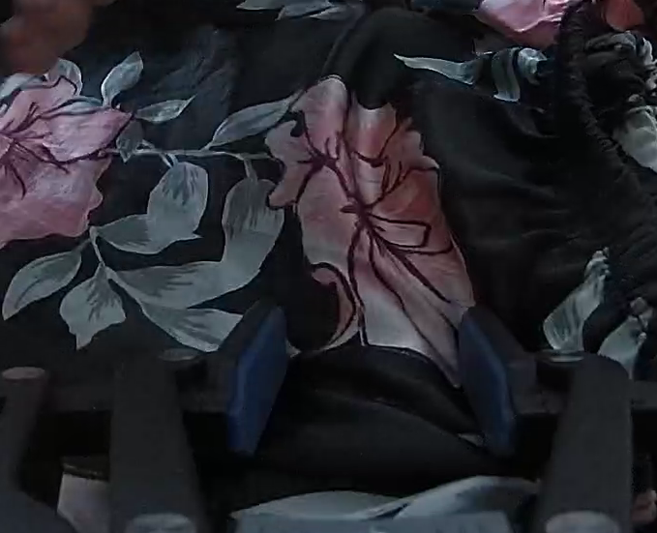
sensor-to-spot at pixel (155,424) distance: 8.0 centimeters
which farther the spot at pixel (93,173) vs the spot at pixel (599,384): The spot at pixel (93,173)
farther one between the spot at pixel (322,411) and the spot at pixel (97,120): The spot at pixel (97,120)
depth to the spot at pixel (378,368): 13.7 centimeters
the spot at pixel (175,83) z distance from camera: 24.1 centimeters
